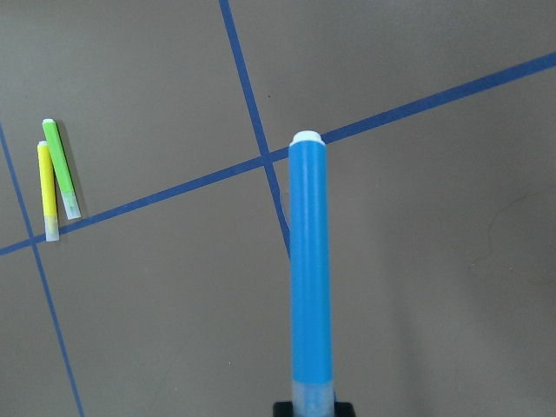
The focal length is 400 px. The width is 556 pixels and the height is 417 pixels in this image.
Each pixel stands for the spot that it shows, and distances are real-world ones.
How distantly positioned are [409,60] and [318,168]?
23.1 centimetres

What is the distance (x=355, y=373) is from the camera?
38.6cm

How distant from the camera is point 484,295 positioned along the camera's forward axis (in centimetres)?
33.0

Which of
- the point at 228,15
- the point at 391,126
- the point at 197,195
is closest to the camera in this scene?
the point at 391,126

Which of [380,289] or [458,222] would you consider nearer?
[458,222]

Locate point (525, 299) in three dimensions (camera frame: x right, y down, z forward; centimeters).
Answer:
(19.7, 7.3, 31.8)

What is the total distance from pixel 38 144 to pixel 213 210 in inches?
11.40

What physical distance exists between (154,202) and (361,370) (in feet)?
0.948

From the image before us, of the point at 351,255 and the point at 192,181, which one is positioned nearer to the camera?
the point at 351,255

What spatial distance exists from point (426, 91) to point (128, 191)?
1.141 ft

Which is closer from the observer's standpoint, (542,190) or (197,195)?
(542,190)

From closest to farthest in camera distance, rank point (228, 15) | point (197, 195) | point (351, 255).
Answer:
point (351, 255)
point (228, 15)
point (197, 195)

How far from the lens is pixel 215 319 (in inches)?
17.70

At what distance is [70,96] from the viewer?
0.504 meters

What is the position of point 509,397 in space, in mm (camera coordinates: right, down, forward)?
(192, 158, 331)

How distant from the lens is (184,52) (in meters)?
0.425

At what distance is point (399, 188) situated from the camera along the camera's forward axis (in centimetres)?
34.9

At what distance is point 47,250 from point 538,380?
589 millimetres

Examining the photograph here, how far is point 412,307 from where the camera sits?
356mm

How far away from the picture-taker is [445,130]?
12.92 inches

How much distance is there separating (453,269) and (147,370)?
0.386 metres

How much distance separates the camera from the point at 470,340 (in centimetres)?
33.9

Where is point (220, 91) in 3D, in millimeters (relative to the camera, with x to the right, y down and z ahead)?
(-60, -119, 413)
